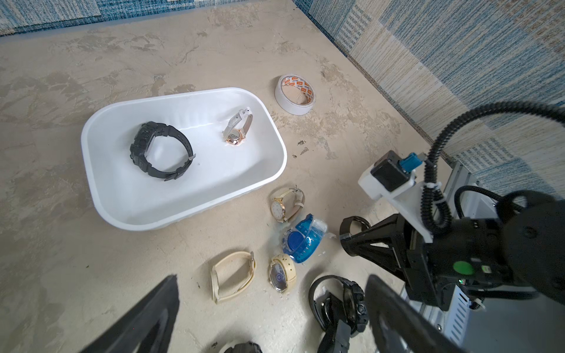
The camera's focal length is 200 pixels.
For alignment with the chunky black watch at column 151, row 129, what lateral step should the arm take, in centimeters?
About 16.4 centimeters left, I think.

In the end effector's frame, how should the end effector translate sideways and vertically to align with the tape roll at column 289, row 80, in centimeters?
Aligning the claw with the tape roll at column 289, row 80 in the tool frame takes 3.7 centimeters right and 5.8 centimeters up.

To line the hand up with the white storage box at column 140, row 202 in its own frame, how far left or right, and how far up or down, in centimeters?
Move the gripper 18.1 centimeters left and 7.0 centimeters down.

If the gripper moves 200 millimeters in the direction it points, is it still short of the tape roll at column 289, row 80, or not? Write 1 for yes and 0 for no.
1

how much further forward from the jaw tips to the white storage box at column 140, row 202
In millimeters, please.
160 millimeters along the approach axis.

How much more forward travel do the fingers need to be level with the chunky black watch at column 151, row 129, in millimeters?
The chunky black watch at column 151, row 129 is 202 millimeters ahead.

